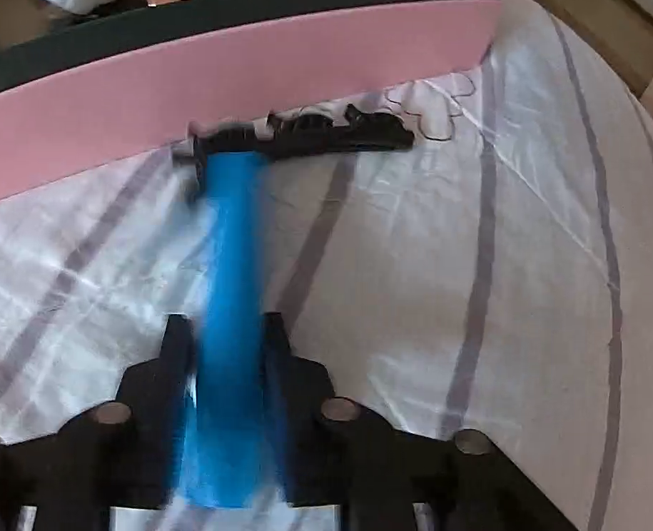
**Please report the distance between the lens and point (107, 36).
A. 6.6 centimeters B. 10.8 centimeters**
B

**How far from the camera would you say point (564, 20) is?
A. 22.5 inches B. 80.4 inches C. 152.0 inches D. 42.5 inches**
B

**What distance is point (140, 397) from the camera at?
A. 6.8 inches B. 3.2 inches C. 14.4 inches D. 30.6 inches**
B

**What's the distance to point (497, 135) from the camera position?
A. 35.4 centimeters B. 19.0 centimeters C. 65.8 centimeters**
B

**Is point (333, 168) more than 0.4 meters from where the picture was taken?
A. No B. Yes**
A

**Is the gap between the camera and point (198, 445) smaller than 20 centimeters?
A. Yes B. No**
A

